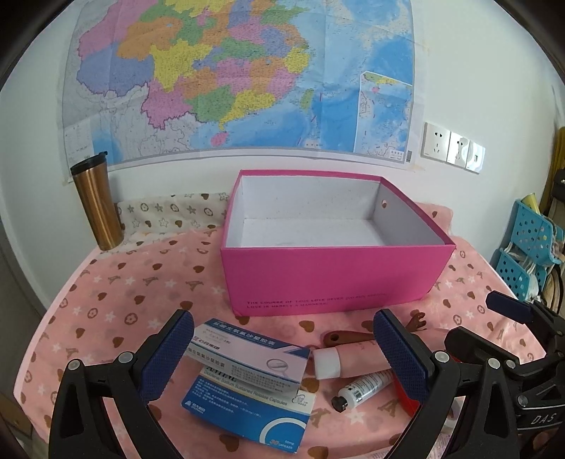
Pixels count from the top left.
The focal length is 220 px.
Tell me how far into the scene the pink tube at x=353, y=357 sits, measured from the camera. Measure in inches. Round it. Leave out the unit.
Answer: 7
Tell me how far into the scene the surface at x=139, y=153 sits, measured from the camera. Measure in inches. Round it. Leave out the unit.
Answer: 14
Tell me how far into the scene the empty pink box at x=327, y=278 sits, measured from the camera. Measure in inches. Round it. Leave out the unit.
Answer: 9
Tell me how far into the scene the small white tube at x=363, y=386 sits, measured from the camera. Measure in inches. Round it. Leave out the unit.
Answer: 6
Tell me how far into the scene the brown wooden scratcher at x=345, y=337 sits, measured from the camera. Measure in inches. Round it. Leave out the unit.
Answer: 8
